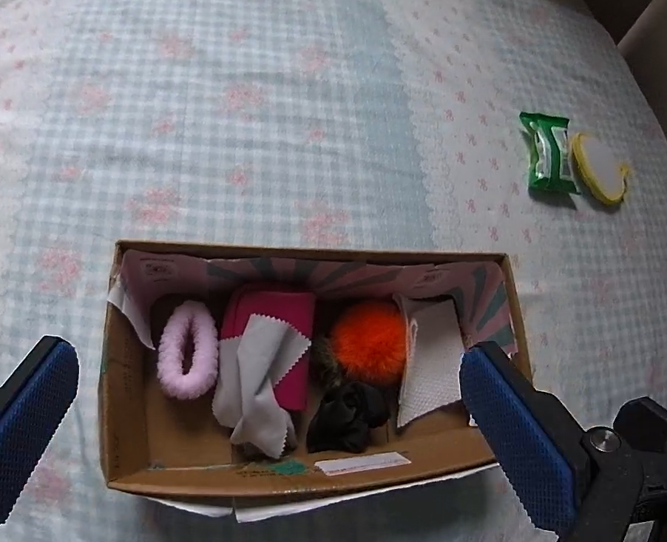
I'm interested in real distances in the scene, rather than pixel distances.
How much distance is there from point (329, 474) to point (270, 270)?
162mm

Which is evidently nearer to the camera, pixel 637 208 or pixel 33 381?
pixel 33 381

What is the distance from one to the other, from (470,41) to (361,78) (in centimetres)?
21.0

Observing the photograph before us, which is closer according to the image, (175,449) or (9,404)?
(9,404)

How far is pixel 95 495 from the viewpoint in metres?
0.32

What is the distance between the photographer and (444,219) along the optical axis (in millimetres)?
493

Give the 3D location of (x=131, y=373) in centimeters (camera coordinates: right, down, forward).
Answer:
(-15.2, 8.3, 31.9)

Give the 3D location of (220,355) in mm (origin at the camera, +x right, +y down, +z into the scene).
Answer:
(-87, 67, 346)

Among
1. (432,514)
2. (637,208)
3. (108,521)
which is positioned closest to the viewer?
(108,521)

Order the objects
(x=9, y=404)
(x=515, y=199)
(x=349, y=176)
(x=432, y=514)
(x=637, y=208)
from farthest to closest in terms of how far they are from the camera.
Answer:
(x=637, y=208), (x=515, y=199), (x=349, y=176), (x=432, y=514), (x=9, y=404)

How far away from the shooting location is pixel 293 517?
360 millimetres

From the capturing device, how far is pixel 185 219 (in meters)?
0.42

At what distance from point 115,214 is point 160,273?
10.9 cm

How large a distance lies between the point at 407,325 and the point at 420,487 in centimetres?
16.0

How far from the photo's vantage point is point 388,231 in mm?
472

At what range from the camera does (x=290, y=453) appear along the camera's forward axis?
14.81 inches

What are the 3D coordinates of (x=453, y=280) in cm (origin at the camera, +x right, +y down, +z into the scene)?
(11.2, 1.1, 41.5)

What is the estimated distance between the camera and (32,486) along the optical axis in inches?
11.98

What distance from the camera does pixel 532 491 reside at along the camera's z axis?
82 mm

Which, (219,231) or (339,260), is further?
(219,231)

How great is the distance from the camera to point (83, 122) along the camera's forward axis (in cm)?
42.0

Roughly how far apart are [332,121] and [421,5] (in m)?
0.28

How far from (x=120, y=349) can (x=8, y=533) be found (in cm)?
23.1
